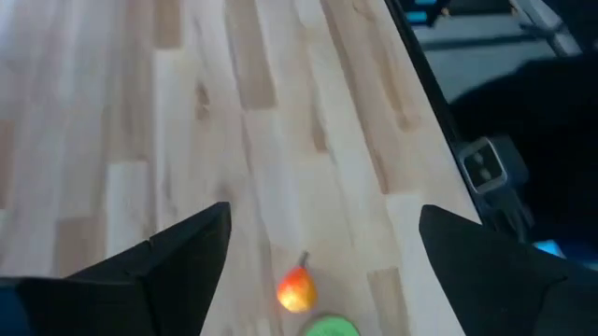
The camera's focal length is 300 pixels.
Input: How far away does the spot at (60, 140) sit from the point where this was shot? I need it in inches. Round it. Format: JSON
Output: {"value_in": 12}
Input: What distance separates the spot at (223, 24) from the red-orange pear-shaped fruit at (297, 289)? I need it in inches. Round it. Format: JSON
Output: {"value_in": 13}
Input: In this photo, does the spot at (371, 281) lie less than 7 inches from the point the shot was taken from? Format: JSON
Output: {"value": false}
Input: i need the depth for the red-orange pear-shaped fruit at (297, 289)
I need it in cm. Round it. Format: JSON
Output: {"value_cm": 24}
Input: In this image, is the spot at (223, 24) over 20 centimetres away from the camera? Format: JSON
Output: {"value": true}
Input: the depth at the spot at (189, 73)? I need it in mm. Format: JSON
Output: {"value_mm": 349}
